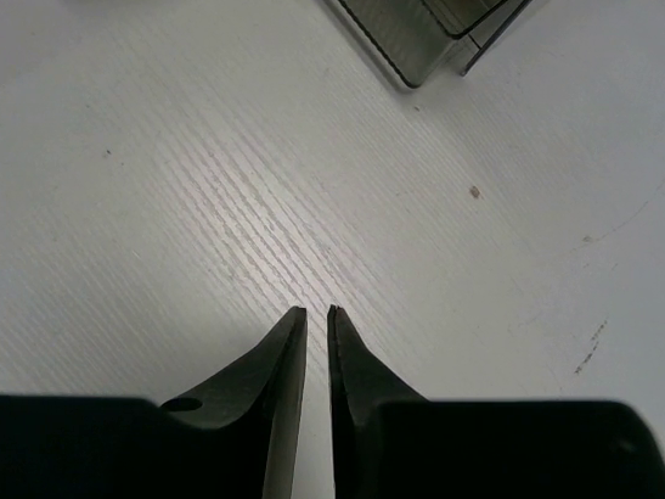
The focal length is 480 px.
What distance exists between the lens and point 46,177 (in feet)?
0.716

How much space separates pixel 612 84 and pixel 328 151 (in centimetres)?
18.8

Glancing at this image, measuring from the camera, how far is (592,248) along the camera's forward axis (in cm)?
27.2

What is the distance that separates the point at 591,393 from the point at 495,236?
0.334 feet

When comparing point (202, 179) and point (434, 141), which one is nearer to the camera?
point (202, 179)

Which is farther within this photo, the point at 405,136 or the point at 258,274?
the point at 405,136

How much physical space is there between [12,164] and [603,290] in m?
0.311

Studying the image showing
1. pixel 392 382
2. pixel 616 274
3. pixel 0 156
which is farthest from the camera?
pixel 616 274

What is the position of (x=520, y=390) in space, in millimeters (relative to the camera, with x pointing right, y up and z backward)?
(100, -75, -248)

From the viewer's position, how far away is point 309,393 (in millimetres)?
226

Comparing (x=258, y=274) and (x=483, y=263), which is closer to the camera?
(x=258, y=274)

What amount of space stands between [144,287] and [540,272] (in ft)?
0.679

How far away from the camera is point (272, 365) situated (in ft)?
0.319

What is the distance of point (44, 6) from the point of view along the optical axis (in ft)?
0.757

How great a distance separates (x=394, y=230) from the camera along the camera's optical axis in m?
0.248

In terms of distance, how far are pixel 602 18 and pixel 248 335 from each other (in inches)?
11.43

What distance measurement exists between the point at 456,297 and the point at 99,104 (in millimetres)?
201

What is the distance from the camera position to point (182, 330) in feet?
0.718

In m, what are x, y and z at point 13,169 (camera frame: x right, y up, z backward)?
(-0.144, 0.036, -0.216)

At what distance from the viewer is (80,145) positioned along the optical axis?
0.224 metres

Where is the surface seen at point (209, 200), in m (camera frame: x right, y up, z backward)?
(-0.059, 0.024, -0.232)

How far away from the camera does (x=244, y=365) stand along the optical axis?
9.7 cm

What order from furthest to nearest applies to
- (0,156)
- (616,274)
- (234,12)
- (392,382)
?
(616,274)
(234,12)
(0,156)
(392,382)
